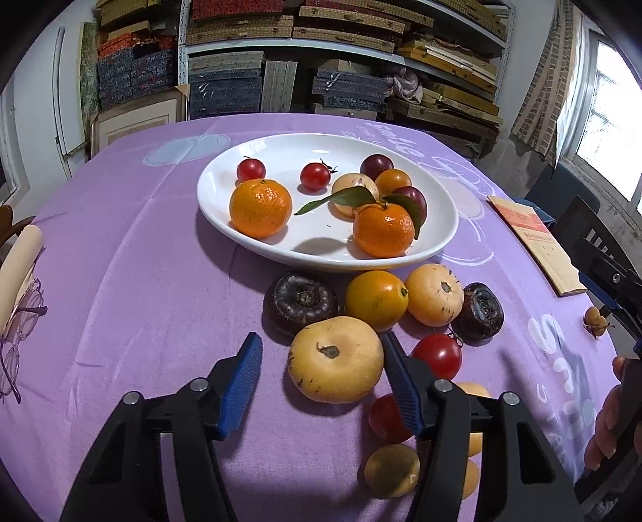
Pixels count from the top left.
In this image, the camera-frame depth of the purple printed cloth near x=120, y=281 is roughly 0.153 m.
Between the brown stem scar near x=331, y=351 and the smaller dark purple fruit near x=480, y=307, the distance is 0.121 m.
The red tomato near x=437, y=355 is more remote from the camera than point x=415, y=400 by 0.050 m.
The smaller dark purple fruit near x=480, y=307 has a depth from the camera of 0.154 m.
